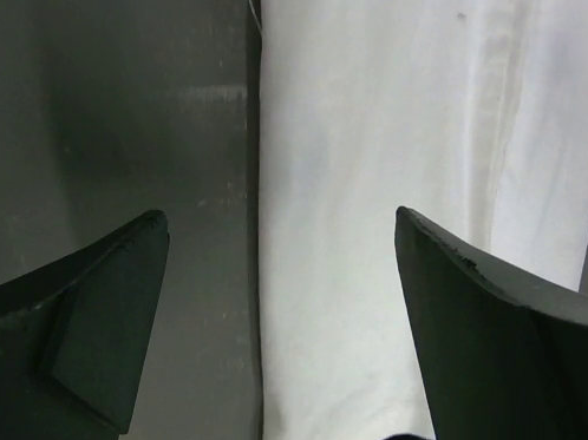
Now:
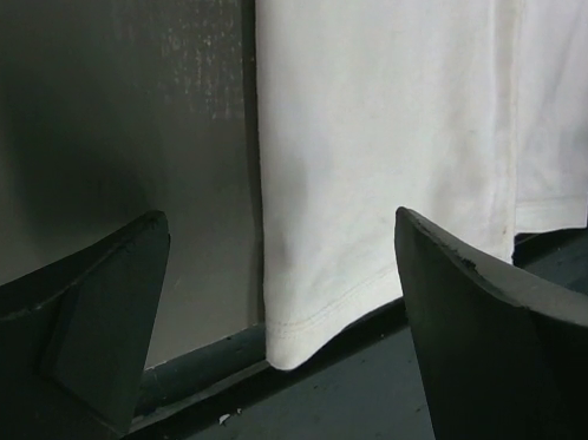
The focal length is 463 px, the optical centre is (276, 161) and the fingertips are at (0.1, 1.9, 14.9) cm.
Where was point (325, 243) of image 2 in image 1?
[316, 405]
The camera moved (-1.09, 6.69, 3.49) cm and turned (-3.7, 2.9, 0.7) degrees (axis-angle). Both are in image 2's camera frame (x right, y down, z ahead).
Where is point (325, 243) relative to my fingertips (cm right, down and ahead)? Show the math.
Match in image 1: (316, 405)
Lens distortion: small
Without the rotation = (316, 405) rotated by (3.7, -2.9, -0.7) degrees = (294, 367)
Shift in y = 367 − 243 = 124 px
Pixels from centre = 367 − 161 = 206 px
Depth = (focal length × move down − pixels from centre × move ahead) / shift = (463 × 6.69 − 206 × 3.49) / 124 = (3097.47 − 718.94) / 124 = 2378.53 / 124 = 19.2 cm
Right of the camera = (x − centre x) × depth / focal length = (325 − 276) × 19.2 / 463 = 2.0 cm
Down from the camera = (y − centre y) × depth / focal length = (243 − 161) × 19.2 / 463 = 3.4 cm
From the fingertips = (right, down, depth) − fingertips = (2.0, 3.4, 19.2) − (0.1, 1.9, 14.9) = (1.9, 1.5, 4.3) cm
Between the fingers? no
